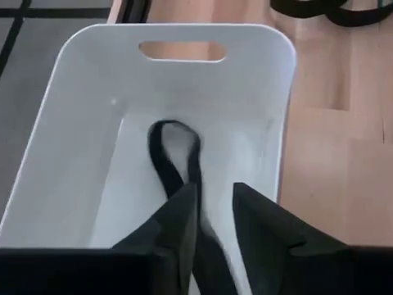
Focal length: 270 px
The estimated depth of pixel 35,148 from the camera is 0.148 m.
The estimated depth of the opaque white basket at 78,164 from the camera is 0.185 m.
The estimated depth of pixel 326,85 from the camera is 0.207 m.
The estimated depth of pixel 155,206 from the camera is 0.198 m.
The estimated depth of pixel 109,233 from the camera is 0.201 m.
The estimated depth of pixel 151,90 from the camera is 0.214 m.
